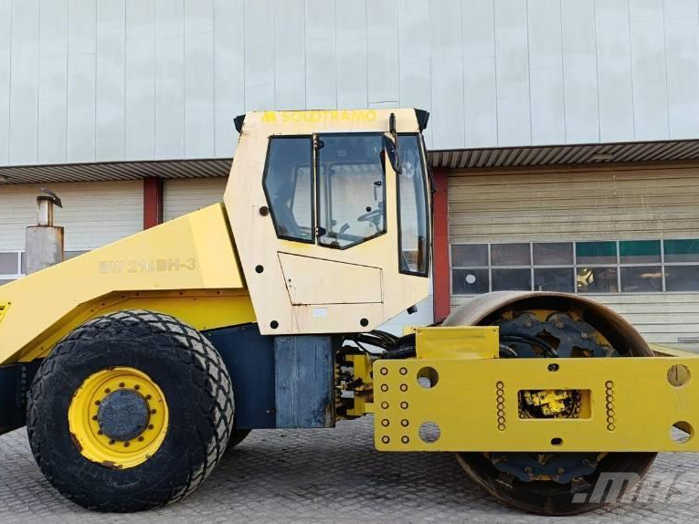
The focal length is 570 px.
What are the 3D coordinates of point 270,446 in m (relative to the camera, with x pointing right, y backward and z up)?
(-0.81, -5.80, -1.88)

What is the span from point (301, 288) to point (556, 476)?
2.11m

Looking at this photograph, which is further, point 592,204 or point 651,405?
point 592,204

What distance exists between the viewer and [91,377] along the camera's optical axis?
12.6ft

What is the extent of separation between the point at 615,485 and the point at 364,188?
2.64 m

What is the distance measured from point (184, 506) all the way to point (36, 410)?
1203 mm

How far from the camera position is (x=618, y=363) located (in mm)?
3622

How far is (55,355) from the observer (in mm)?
3879

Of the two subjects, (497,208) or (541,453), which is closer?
(541,453)

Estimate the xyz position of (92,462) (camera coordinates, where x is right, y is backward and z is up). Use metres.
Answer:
(-1.70, -3.79, -1.33)

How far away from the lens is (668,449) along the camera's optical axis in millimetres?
3588

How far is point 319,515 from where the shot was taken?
386 cm

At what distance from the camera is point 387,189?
13.4 ft

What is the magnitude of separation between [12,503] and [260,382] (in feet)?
6.65

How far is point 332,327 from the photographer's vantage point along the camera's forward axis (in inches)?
159

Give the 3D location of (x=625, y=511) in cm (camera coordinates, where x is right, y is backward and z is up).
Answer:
(188, -385, -170)

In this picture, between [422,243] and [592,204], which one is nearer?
[422,243]

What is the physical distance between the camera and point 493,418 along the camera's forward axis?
368 centimetres

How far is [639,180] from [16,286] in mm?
12336

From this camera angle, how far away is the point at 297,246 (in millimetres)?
4070

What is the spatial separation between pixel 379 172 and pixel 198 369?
185 cm
